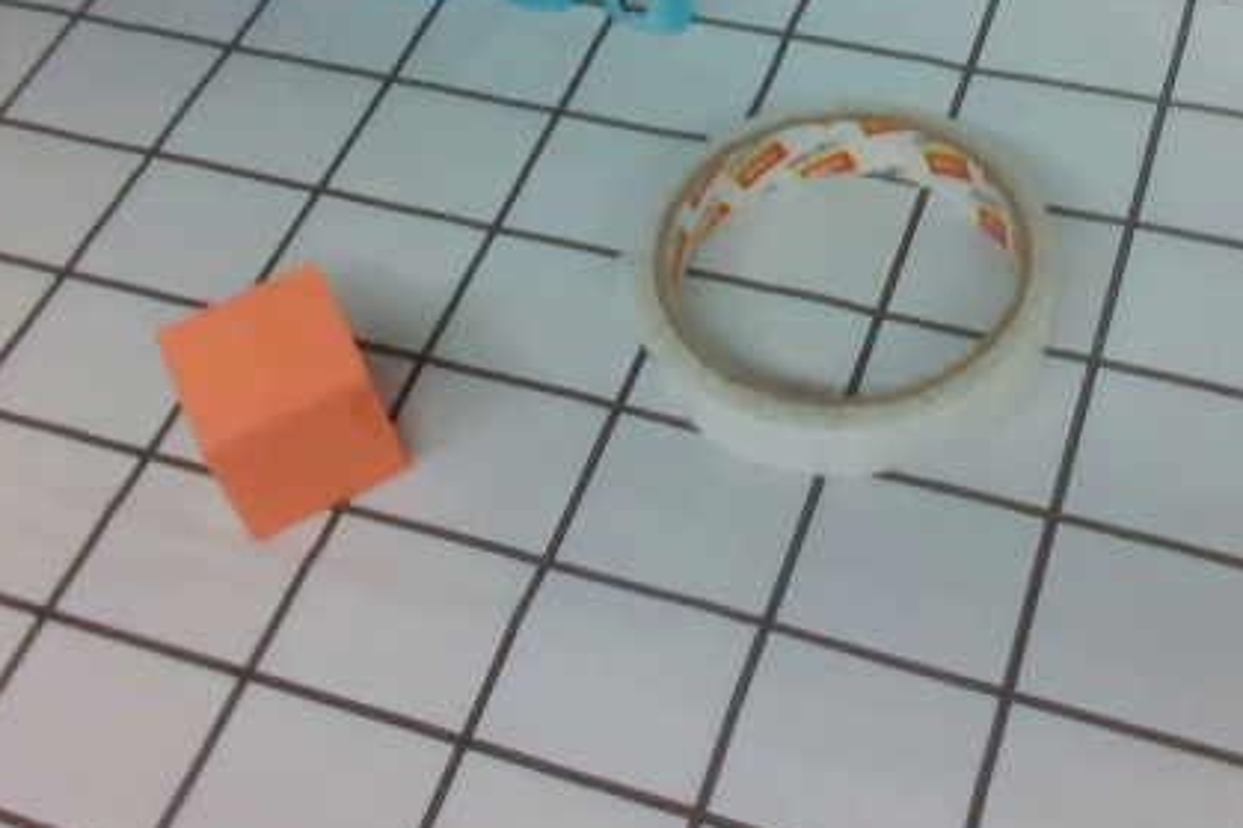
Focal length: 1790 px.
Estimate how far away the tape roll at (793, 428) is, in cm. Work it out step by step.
True span: about 9.1 cm
Opposite edges: (642, 318), (1053, 265)
Apparent span = sqrt((1053 - 642)^2 + (318 - 265)^2) = 414 px
Distance from the camera = focal length * true span / apparent span = 1790 * 9.1 / 414 = 39.3 cm
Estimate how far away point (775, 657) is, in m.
0.356
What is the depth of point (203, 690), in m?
0.362
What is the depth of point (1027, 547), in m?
0.367
